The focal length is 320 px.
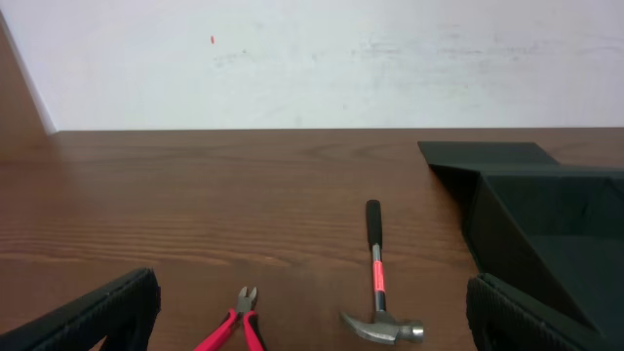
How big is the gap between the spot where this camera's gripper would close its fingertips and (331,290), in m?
0.212

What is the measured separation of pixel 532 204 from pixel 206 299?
33.2cm

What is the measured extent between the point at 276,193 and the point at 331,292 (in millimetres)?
177

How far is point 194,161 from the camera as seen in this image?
1.707 ft

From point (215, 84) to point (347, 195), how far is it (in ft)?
1.087

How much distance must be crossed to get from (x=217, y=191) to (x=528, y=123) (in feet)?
1.806

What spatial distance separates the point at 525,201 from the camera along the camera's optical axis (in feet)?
1.034

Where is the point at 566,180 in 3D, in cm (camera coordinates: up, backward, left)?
(-0.5, -30.3, -24.4)

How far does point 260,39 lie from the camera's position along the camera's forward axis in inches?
20.72

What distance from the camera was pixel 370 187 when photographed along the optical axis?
0.436 m

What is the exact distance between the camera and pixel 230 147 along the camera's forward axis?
0.559 meters

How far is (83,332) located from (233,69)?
0.546 meters

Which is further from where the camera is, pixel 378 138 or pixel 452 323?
pixel 378 138

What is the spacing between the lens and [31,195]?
447 millimetres

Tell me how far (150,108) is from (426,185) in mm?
521

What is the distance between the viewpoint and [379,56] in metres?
0.527

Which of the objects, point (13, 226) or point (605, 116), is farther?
point (605, 116)

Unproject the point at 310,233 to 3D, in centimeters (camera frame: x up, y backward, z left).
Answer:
(-6.5, -36.1, 0.4)

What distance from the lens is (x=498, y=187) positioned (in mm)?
307

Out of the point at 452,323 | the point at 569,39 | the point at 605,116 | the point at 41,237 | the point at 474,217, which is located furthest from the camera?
the point at 605,116

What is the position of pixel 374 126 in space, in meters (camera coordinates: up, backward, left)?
(0.093, -0.593, -0.113)

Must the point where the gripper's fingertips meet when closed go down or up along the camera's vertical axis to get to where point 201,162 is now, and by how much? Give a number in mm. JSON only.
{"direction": "up", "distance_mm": 56}

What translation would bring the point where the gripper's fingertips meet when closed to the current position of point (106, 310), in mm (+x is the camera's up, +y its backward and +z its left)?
(2, 22, 47)

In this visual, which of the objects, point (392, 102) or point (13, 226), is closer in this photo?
point (13, 226)

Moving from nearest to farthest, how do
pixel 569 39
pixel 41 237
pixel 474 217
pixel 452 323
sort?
pixel 452 323 < pixel 474 217 < pixel 41 237 < pixel 569 39

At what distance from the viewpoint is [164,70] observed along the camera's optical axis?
1.862 feet

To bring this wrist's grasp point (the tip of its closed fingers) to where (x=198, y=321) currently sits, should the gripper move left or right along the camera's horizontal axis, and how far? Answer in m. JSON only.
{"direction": "left", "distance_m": 0.098}
